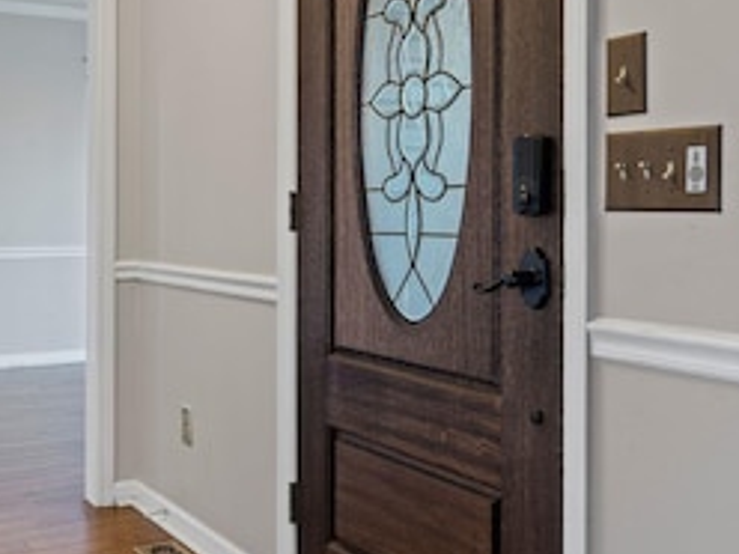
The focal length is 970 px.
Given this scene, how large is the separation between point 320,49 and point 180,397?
1366mm

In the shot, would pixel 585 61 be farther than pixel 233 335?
No

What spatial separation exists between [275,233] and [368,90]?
0.54 metres

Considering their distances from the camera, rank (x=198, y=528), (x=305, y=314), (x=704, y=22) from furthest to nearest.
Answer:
(x=198, y=528), (x=305, y=314), (x=704, y=22)

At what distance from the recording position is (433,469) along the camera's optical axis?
2.10 metres

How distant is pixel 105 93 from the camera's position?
11.1 feet

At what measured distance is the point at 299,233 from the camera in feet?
8.24

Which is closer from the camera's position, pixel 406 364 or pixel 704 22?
pixel 704 22

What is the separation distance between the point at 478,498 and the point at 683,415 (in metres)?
0.55

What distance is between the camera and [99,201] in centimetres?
340

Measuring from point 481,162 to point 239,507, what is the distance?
1.45 m

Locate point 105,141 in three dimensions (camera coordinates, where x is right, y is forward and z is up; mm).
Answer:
(-945, 3382, 487)

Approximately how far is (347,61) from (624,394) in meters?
1.08

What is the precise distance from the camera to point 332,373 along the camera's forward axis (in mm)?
2412

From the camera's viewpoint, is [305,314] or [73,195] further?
[73,195]

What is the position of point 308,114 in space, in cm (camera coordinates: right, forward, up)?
(-16, 245, 42)

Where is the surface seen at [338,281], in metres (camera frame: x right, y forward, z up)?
(-0.08, 2.38, -0.01)

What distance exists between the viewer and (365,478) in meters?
2.32

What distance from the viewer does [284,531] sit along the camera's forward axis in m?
2.63

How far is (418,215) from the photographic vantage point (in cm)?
212

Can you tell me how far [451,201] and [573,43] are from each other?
461mm

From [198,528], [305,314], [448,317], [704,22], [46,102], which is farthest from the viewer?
[46,102]

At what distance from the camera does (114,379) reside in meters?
3.46
